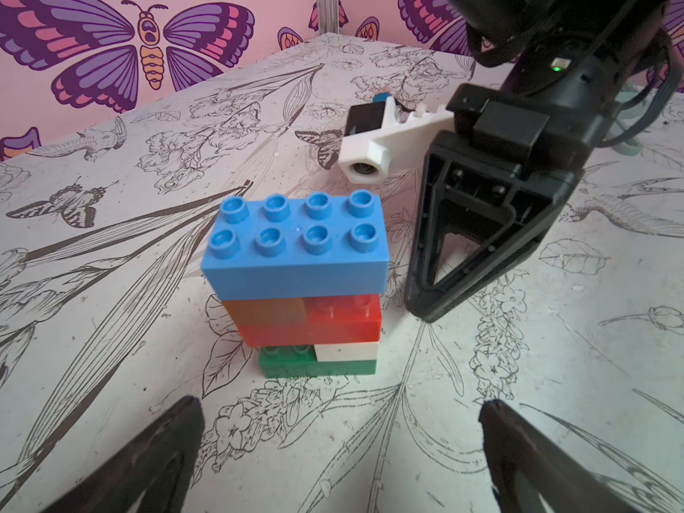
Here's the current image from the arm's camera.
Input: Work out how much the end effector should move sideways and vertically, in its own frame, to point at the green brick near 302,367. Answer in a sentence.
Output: The in-plane displacement from the gripper axis to the green brick near 302,367 amounts to 0.9 inches left and 1.3 inches down.
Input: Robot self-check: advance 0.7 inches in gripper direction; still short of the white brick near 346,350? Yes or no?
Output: Yes.
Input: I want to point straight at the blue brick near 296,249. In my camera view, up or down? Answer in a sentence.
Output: In the wrist camera image, pointing straight at the blue brick near 296,249 requires the gripper to move up.
